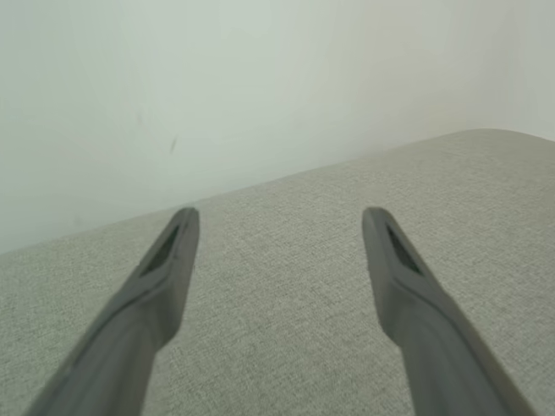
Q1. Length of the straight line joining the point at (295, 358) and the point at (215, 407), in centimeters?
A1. 4.2cm

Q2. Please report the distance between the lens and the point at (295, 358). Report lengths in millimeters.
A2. 192mm

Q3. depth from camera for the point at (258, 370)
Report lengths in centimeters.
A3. 18.4cm

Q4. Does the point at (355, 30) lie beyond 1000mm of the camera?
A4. no

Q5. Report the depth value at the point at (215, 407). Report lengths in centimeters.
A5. 16.6cm

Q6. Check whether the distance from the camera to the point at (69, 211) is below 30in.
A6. yes

